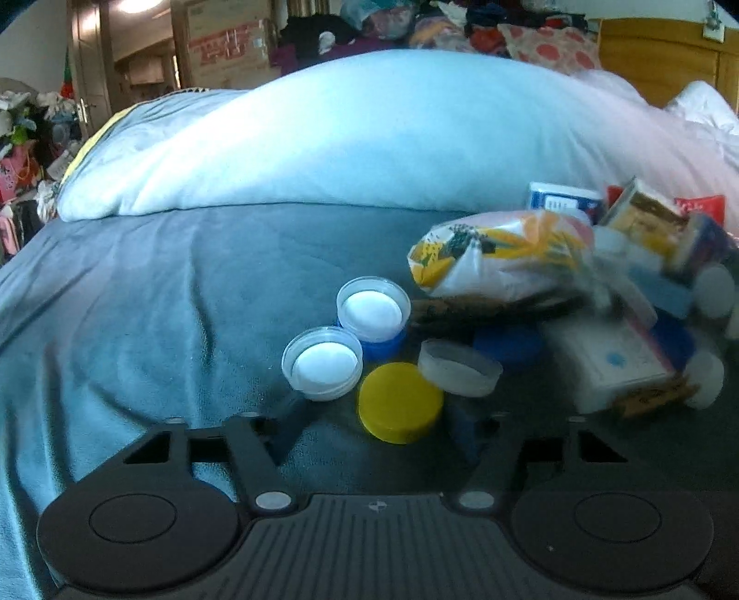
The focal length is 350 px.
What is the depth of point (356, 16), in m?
1.167
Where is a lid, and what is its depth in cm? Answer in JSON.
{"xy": [473, 380], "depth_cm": 14.9}
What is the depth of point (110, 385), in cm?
16.8
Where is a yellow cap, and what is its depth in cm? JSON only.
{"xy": [383, 405], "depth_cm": 14.4}
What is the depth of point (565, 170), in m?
0.283
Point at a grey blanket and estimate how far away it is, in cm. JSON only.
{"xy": [132, 323], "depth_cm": 22.0}
